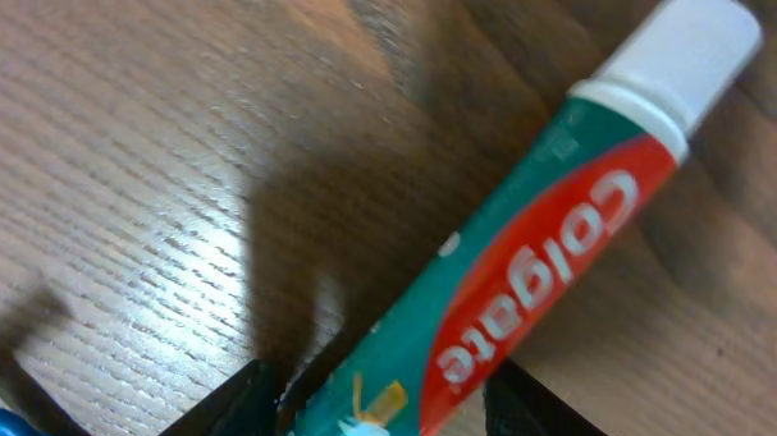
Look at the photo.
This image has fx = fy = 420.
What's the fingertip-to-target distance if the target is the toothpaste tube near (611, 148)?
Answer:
68 mm.
